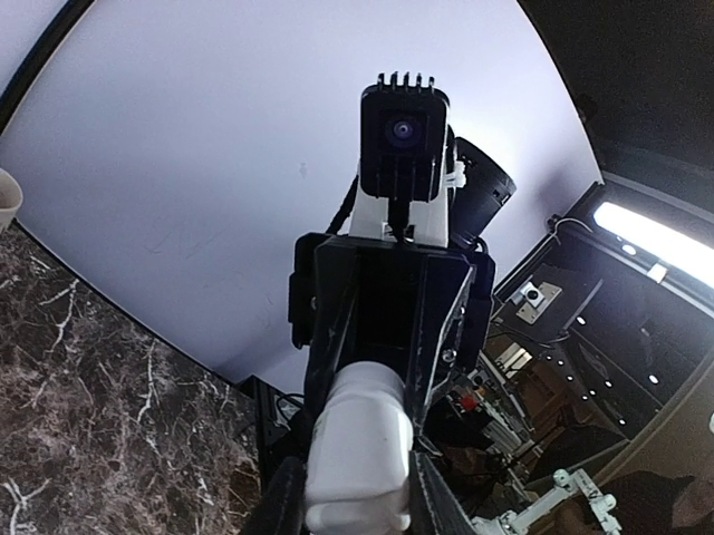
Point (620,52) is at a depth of 1.799 meters.
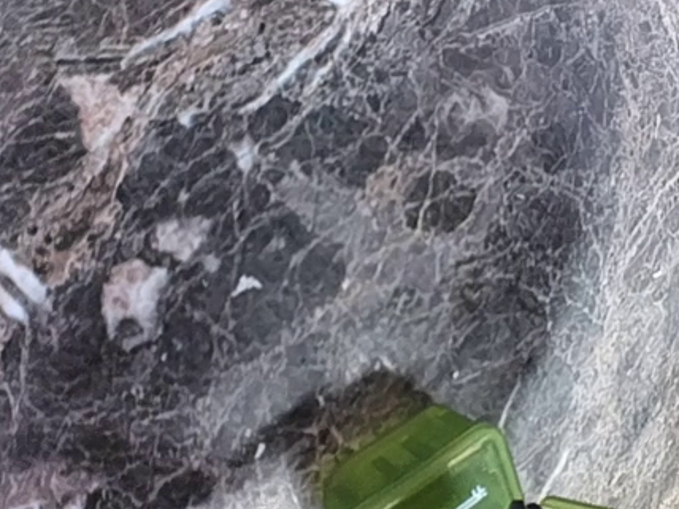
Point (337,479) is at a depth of 0.110 meters.
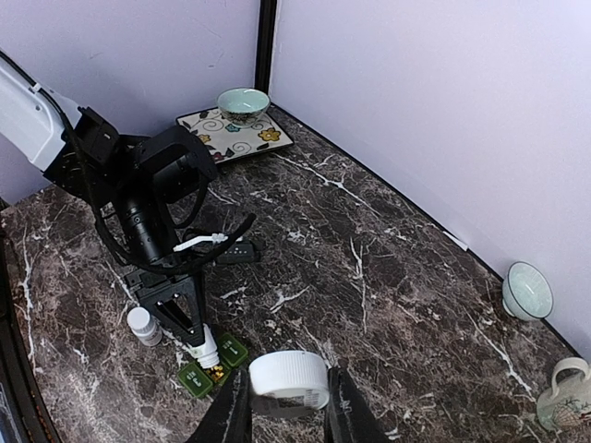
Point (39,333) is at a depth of 0.340 meters.
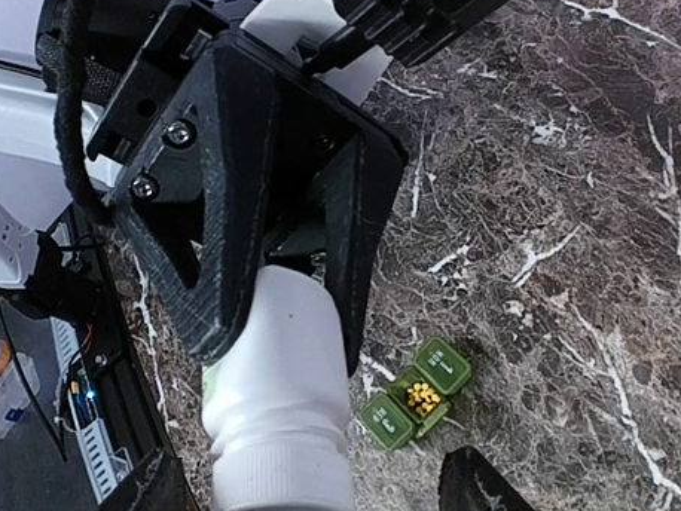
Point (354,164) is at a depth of 0.145 meters.
